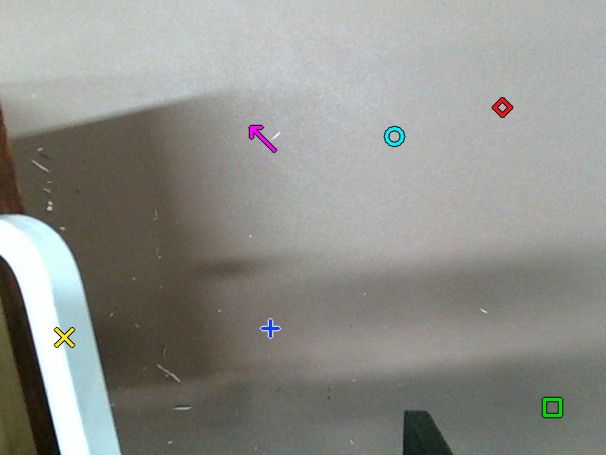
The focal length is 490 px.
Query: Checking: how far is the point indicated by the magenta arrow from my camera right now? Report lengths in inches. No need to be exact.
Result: Around 10 in
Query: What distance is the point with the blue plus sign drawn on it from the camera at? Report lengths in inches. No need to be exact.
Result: Around 11 in
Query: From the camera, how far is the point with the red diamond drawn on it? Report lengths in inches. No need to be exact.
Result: Around 10 in
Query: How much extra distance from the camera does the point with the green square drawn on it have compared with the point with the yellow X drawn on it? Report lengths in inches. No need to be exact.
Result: Around 6 in
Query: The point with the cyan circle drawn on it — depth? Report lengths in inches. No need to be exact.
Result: Around 10 in
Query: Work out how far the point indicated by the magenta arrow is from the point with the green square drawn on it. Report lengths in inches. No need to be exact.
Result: Around 9 in
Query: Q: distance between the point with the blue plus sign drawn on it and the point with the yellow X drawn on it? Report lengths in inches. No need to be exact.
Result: Around 7 in
